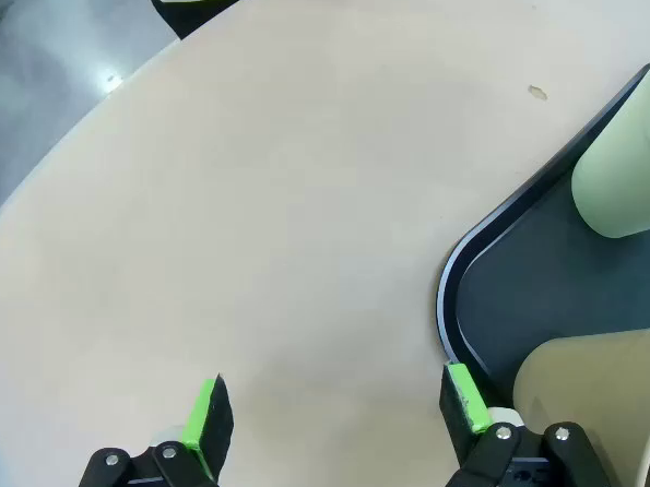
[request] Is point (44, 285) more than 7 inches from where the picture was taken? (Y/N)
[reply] Y
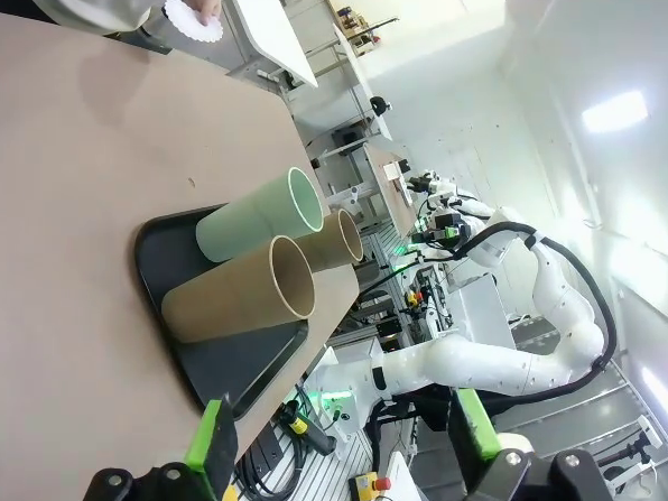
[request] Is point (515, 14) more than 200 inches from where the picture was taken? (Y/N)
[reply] N
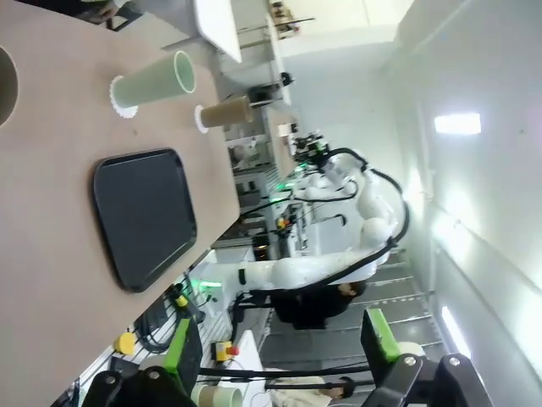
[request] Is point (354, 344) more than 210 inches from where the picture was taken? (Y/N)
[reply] N
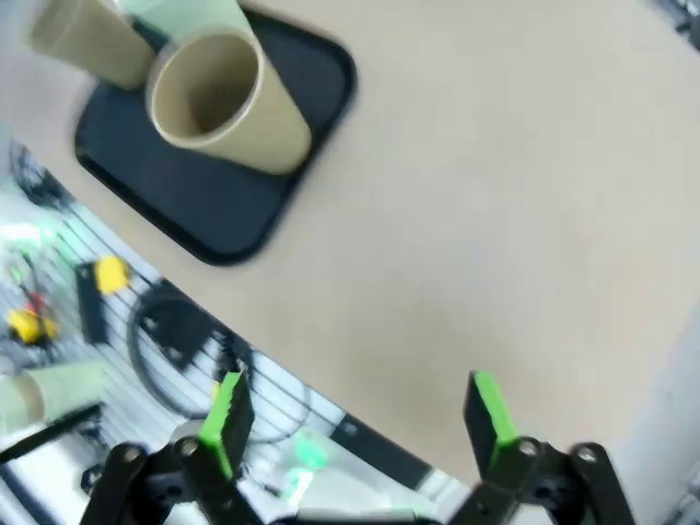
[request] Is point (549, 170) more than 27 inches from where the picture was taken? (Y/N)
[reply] N
